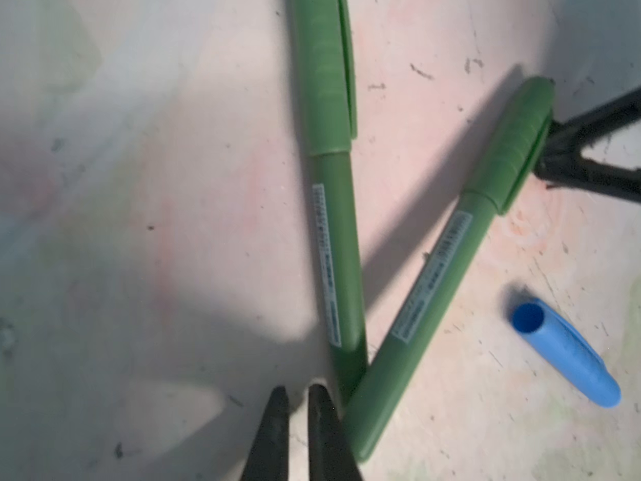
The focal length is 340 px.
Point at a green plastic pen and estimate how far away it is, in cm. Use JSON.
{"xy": [321, 22], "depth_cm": 9.3}
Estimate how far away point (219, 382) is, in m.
0.092
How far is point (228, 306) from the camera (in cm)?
9.3
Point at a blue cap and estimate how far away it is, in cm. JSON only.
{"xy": [543, 328], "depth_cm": 12.4}
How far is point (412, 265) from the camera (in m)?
0.115
